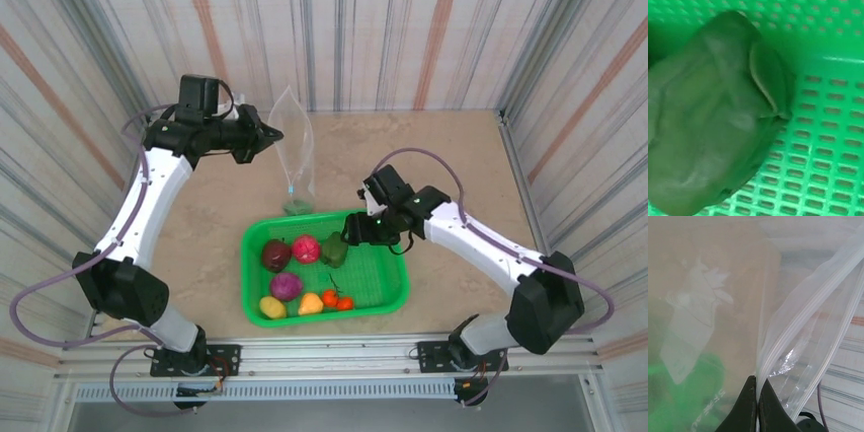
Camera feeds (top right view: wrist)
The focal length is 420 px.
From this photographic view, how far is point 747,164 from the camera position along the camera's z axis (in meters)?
0.176

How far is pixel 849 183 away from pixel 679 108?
0.301ft

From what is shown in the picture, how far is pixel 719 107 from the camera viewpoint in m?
0.165

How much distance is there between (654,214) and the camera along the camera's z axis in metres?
0.238

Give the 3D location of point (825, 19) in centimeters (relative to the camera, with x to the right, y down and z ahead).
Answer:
(2.6, -3.4, 16.9)

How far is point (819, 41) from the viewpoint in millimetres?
196

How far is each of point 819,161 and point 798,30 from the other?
0.064 m

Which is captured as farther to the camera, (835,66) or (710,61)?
(835,66)

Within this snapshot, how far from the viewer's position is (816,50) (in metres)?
0.202

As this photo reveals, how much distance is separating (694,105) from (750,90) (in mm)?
23

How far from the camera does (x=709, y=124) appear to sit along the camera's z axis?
16.4cm

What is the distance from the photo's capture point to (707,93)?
166mm

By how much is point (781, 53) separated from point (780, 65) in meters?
0.027

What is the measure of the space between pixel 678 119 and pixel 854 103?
0.272ft

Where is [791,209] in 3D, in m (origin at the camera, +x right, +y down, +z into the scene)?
(0.018, 0.052, 0.217)

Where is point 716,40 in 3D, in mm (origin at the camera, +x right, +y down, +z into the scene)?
(-16, -27, 171)

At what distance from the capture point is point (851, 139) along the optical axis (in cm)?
20.2

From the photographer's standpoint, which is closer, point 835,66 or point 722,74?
point 722,74

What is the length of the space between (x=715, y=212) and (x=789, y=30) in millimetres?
106

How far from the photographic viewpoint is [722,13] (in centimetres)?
17.6
